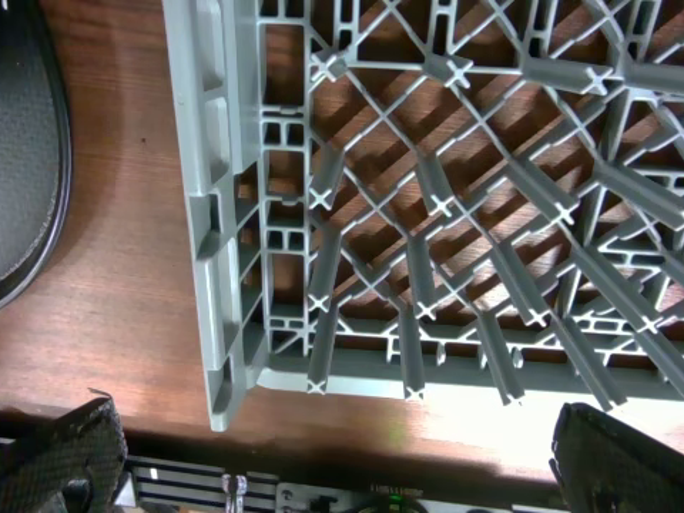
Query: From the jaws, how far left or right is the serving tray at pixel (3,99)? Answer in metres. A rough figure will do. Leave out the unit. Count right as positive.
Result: -0.21
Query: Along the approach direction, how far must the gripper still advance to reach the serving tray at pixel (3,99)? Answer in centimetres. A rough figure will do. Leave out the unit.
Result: 23
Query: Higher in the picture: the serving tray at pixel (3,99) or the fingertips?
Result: the serving tray at pixel (3,99)
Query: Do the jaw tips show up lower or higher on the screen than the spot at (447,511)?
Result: higher
